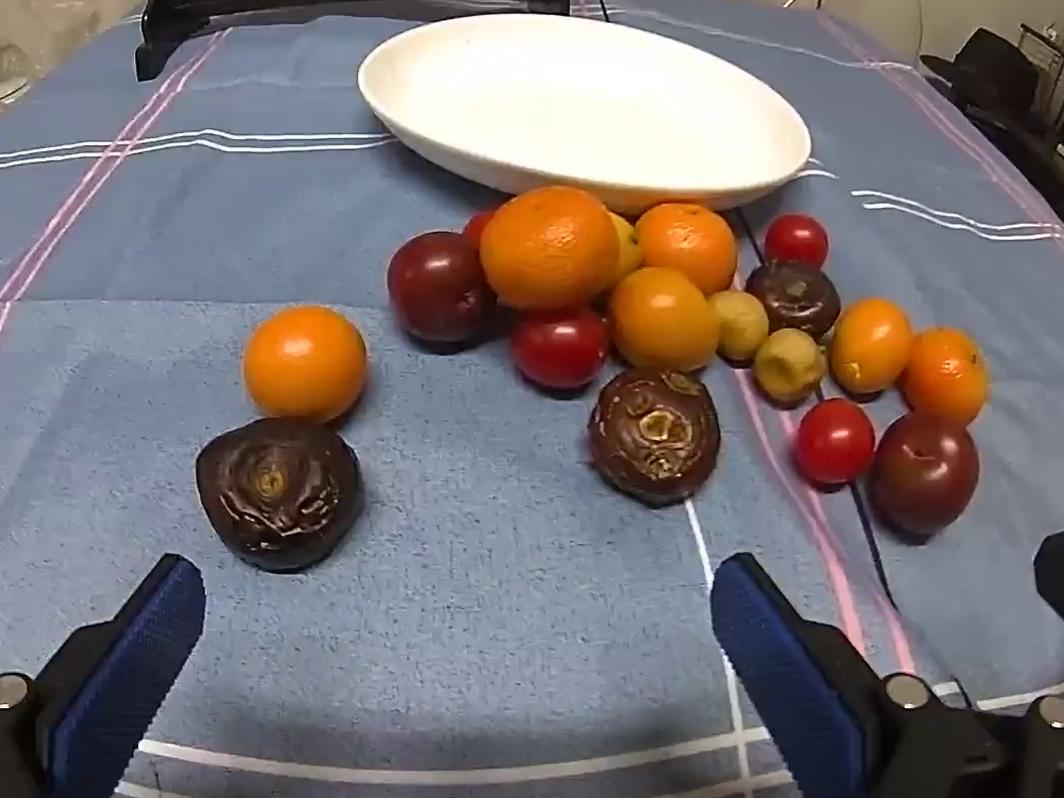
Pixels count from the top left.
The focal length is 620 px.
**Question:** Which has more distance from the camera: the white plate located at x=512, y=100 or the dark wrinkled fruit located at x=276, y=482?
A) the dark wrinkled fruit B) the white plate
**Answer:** B

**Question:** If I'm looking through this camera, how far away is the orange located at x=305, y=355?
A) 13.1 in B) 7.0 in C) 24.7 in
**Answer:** B

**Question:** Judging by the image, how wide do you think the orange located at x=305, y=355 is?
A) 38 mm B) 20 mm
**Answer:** A

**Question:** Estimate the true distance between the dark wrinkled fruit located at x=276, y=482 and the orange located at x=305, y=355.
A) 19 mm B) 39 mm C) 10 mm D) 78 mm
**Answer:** B

